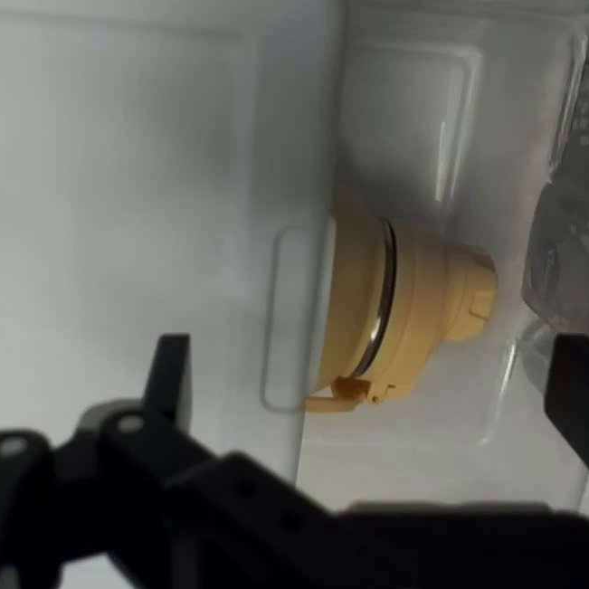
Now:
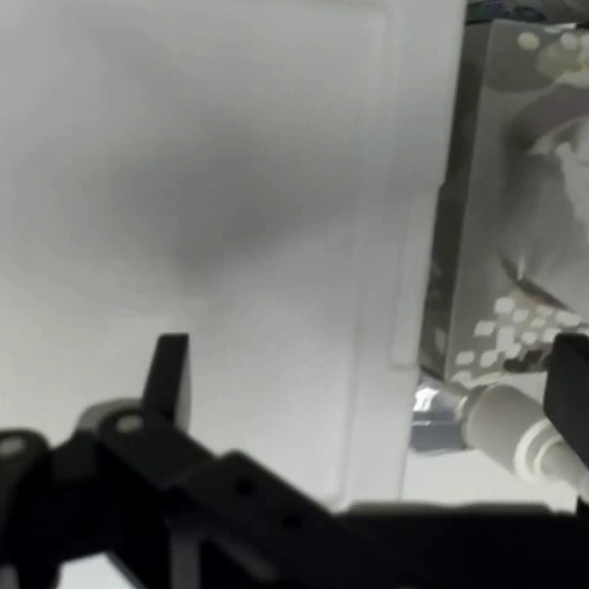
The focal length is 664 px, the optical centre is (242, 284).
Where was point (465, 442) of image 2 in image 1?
out of view
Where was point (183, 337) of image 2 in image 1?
on the gripper
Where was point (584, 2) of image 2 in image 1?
out of view
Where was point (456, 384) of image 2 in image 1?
out of view
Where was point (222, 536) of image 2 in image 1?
on the gripper
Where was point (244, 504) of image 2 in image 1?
on the gripper
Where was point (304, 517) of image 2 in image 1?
on the gripper
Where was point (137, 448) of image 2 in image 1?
on the gripper
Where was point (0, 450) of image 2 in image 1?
on the gripper
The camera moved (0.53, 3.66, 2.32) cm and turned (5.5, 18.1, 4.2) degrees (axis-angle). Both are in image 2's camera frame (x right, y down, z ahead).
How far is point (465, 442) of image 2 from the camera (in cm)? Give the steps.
In image 1: out of view, so can't triangulate
Depth by eye ≈ 26.3 cm
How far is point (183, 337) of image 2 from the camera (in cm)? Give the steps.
In image 1: it moves with the camera, so can't triangulate
Depth by eye ≈ 15.1 cm
